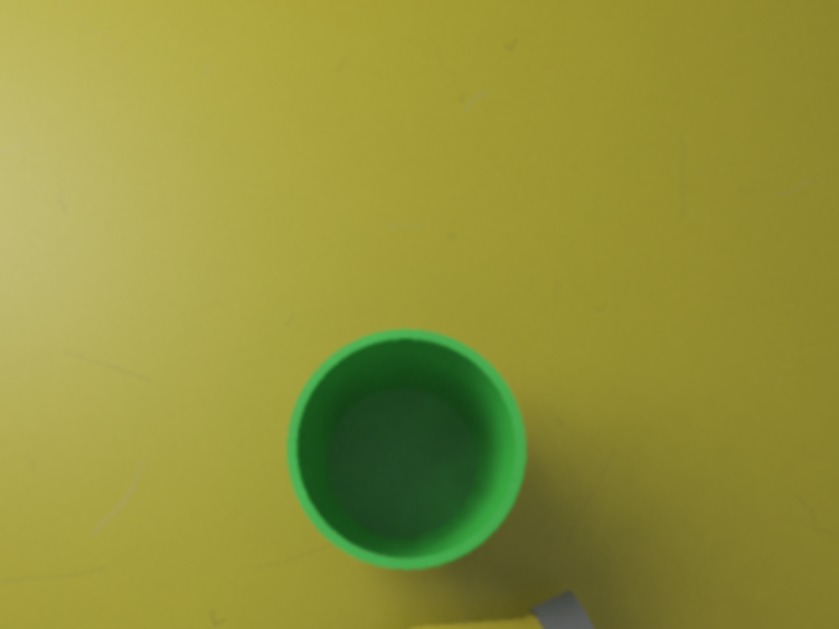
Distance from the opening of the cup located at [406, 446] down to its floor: 7.5 centimeters
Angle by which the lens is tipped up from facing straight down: 11°
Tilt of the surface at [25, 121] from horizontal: 0°
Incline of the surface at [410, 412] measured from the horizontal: 0°
